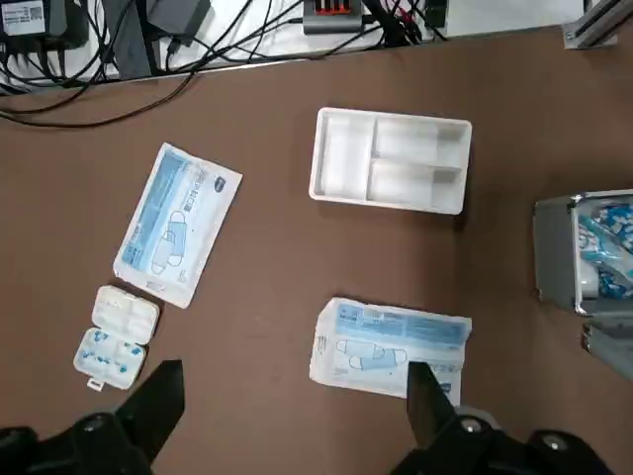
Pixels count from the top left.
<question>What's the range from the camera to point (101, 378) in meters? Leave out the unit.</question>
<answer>0.654</answer>
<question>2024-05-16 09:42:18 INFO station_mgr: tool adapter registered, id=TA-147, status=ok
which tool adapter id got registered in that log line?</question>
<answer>The registered tool adapter id is TA-147.</answer>
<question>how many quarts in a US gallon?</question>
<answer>4 quarts</answer>
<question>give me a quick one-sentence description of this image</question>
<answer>A brown tabletop holds two printed packets, a white divided tray, a small open pill case and an open metal box, with black gripper parts at the bottom edge and cables along the top.</answer>
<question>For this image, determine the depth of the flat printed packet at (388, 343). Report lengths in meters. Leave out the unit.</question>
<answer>0.610</answer>
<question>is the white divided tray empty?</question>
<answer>Yes, it's empty</answer>
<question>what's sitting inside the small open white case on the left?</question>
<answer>Small blue pieces, like pills</answer>
